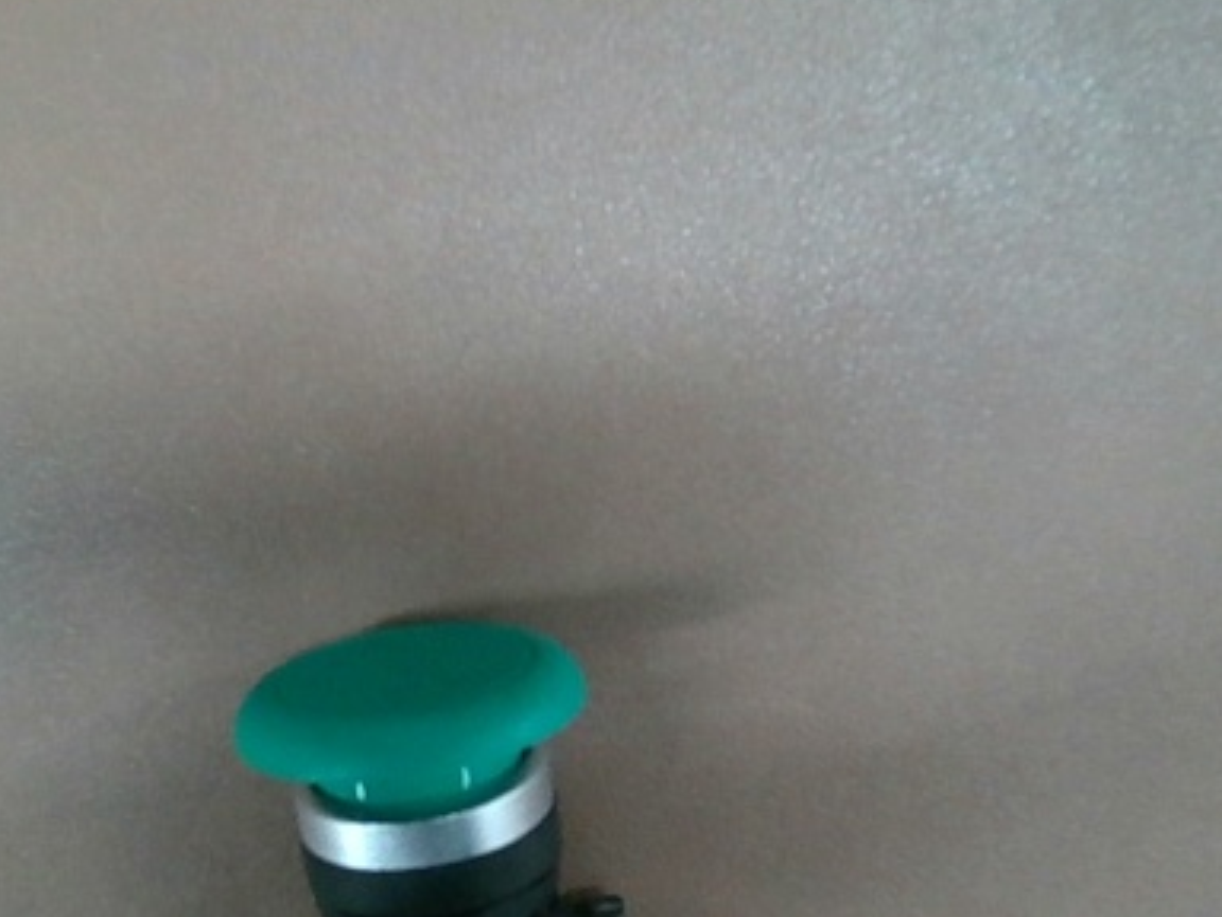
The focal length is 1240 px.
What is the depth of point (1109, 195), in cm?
13.3
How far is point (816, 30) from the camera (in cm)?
13.0
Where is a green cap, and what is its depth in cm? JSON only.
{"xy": [408, 724], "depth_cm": 12.5}
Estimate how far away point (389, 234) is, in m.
0.136
